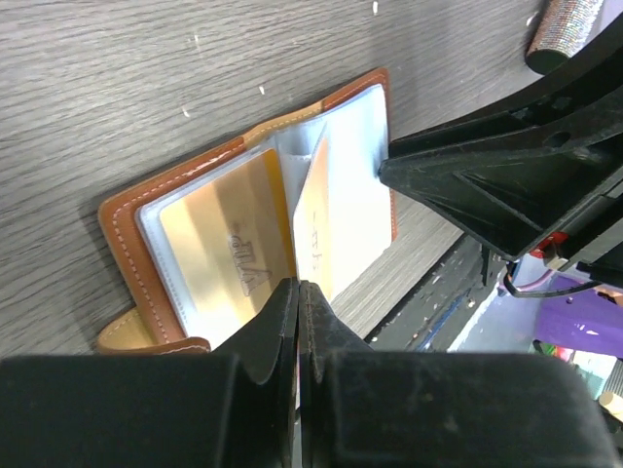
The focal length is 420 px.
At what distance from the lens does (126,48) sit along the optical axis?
119mm

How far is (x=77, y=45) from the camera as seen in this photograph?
11.0cm

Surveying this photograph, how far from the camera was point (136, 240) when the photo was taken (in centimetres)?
12.8

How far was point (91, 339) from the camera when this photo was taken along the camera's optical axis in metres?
0.134

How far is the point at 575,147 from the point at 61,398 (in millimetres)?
186

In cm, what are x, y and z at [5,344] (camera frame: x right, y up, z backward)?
(-8.6, -3.1, -11.5)

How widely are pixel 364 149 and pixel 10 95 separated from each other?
143 millimetres

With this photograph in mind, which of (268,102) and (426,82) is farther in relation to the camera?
(426,82)

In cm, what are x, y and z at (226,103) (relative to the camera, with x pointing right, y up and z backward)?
(-3.1, 4.6, -15.0)

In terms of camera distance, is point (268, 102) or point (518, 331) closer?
point (268, 102)

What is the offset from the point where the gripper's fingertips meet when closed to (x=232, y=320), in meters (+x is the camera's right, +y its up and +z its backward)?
(-0.025, -0.015, -0.015)

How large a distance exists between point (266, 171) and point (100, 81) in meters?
0.064

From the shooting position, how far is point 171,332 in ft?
0.479

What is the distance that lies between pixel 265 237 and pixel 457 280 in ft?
0.893

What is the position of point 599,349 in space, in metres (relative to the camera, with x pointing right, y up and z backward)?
(0.489, -0.196, -0.717)

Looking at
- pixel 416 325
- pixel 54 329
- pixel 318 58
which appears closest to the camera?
pixel 54 329

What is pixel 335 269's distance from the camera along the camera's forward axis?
0.213 m

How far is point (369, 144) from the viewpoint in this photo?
0.207 meters

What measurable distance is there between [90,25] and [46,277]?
0.071 metres

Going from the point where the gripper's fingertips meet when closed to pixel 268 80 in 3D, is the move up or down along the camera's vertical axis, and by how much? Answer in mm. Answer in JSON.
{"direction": "up", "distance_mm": 78}

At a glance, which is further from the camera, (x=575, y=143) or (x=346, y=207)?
(x=346, y=207)

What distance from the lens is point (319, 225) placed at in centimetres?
18.5

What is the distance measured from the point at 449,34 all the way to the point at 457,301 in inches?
9.36

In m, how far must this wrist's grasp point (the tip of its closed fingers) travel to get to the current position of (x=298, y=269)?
0.023

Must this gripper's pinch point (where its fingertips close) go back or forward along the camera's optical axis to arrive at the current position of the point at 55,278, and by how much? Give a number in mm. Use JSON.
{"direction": "back", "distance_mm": 28}

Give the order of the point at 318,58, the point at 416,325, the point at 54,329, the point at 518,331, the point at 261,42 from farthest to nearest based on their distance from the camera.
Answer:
the point at 518,331, the point at 416,325, the point at 318,58, the point at 261,42, the point at 54,329

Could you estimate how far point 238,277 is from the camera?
0.161m
